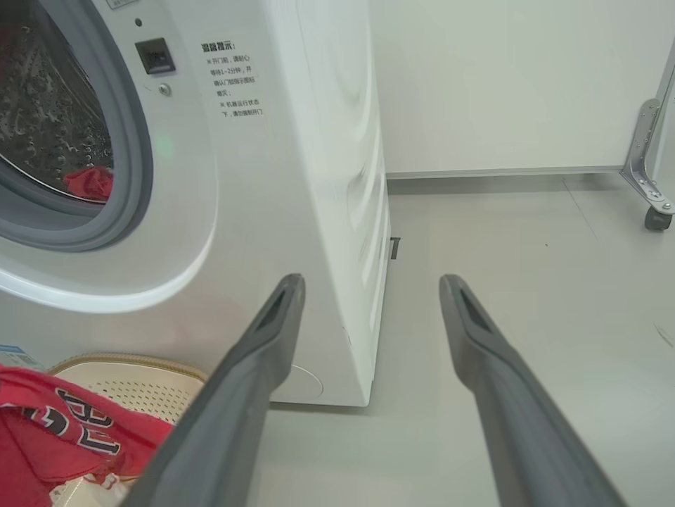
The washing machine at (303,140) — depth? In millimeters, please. 247 mm
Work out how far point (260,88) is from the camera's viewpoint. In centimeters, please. 22.7 cm
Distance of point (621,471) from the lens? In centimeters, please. 34.2 cm
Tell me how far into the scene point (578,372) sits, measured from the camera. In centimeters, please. 45.0 cm
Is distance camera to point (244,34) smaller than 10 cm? no
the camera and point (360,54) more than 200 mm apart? yes
